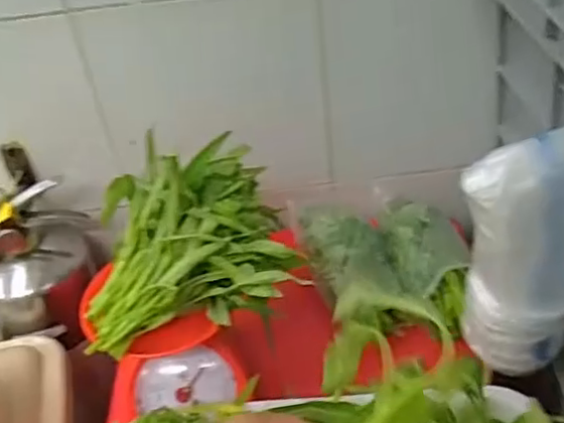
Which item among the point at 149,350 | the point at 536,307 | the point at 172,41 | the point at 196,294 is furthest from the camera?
the point at 172,41

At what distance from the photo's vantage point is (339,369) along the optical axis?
406 mm

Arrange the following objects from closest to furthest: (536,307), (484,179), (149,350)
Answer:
(484,179), (536,307), (149,350)

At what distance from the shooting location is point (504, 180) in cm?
51.2

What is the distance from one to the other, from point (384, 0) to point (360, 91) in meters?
0.133

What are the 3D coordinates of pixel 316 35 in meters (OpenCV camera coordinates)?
(0.044, -0.223, 0.809)

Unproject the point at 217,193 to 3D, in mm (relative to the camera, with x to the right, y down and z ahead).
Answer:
(-70, -19, 693)

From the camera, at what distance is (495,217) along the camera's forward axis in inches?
20.79

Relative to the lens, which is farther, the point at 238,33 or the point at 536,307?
the point at 238,33

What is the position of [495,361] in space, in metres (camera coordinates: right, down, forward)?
(0.213, 0.150, 0.637)

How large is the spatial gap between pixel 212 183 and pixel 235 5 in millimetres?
232

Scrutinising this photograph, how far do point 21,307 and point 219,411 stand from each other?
42.6 centimetres

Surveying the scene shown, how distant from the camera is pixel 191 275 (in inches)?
25.15

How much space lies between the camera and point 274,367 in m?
0.740

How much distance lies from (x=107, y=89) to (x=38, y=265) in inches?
11.28

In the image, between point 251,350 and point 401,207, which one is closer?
point 251,350

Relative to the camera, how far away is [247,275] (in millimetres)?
622

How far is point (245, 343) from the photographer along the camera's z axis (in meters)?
0.753

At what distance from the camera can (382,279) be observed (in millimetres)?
788

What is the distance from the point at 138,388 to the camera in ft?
2.326

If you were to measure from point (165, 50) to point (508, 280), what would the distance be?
0.480 metres

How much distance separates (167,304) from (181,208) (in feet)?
0.330
